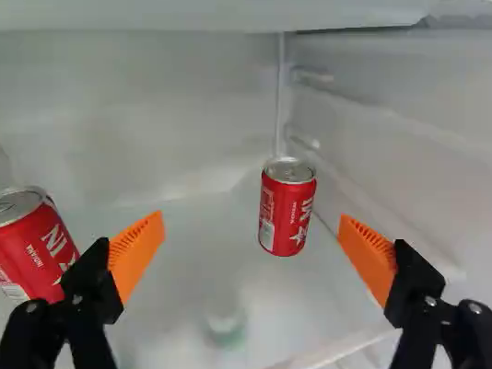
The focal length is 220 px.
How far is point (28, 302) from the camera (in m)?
0.100
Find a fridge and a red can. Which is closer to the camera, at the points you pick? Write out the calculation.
Fridge: at (131, 76), depth ≈ 27.9 cm
Red can: at (288, 182), depth ≈ 20.9 cm
Comparison: 20.9 < 27.9
Closer: red can
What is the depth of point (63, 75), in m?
0.256
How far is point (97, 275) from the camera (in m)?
0.106
